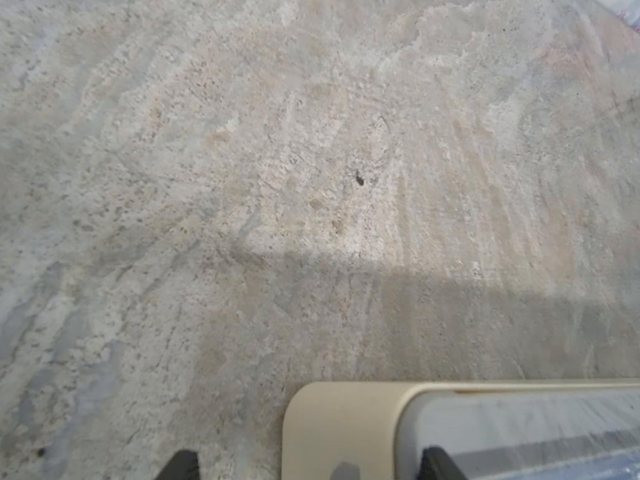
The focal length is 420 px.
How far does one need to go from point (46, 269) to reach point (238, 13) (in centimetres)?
11.9

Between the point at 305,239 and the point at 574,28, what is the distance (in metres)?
0.36

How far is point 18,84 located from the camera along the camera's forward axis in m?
0.12

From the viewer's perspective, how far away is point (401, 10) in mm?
234

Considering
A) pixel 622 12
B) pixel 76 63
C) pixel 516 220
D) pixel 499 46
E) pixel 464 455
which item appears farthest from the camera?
pixel 622 12

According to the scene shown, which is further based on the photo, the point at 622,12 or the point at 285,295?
the point at 622,12

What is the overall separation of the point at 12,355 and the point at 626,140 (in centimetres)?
46.5

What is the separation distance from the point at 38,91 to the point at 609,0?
0.59 meters

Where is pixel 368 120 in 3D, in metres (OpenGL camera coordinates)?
(0.023, 0.054, -0.199)

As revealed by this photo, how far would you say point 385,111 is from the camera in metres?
0.21

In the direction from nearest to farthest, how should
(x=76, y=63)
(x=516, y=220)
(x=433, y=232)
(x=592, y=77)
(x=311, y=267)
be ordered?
(x=76, y=63) < (x=311, y=267) < (x=433, y=232) < (x=516, y=220) < (x=592, y=77)

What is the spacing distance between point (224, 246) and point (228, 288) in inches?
0.55

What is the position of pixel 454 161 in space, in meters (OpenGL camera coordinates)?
(0.074, 0.041, -0.231)

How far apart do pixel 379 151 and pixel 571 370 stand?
0.558 feet

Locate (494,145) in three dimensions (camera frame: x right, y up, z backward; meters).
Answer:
(0.107, 0.055, -0.257)

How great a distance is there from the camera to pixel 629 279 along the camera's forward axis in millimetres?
319

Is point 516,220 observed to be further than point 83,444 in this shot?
Yes

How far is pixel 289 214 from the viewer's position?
16.3 centimetres

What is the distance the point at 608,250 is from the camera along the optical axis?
311 millimetres

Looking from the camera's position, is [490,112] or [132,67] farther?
[490,112]

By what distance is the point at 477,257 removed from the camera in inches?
8.79

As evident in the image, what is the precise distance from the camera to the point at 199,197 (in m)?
0.14

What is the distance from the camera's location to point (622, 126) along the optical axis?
385 millimetres
